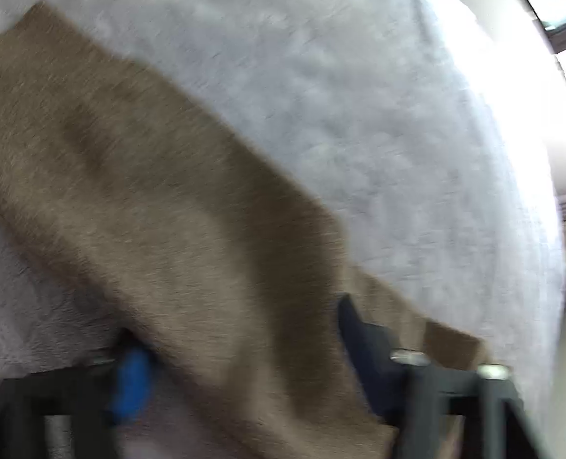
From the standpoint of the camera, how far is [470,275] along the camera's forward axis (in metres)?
0.257

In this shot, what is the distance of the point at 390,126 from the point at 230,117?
14.1 centimetres

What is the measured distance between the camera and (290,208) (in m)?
0.129

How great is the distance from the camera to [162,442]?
94mm

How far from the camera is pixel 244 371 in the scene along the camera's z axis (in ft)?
0.350

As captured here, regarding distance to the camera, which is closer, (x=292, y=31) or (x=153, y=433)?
(x=153, y=433)

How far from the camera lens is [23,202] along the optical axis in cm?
6.9

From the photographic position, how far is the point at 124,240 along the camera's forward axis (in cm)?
8.8

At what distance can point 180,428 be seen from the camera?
0.327 feet

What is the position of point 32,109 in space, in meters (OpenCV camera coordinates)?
(-0.088, -0.042, 0.074)

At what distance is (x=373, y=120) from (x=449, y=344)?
0.179m

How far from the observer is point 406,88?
257 millimetres

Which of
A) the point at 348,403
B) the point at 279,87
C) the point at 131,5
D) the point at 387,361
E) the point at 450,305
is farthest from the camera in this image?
the point at 450,305

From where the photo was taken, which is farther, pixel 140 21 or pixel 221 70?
pixel 221 70

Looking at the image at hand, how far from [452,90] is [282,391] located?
41.2cm

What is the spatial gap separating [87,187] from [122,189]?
13 millimetres

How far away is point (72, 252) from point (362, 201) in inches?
6.23

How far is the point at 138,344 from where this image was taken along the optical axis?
0.084 m

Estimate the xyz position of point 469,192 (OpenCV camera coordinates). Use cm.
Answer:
(20.5, -3.8, 28.4)

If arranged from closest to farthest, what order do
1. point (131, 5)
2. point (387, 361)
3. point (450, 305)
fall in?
point (387, 361), point (131, 5), point (450, 305)

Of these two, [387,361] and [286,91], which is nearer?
[387,361]

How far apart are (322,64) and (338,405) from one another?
215mm

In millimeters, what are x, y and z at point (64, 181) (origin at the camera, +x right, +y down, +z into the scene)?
(-71, -15, 80)
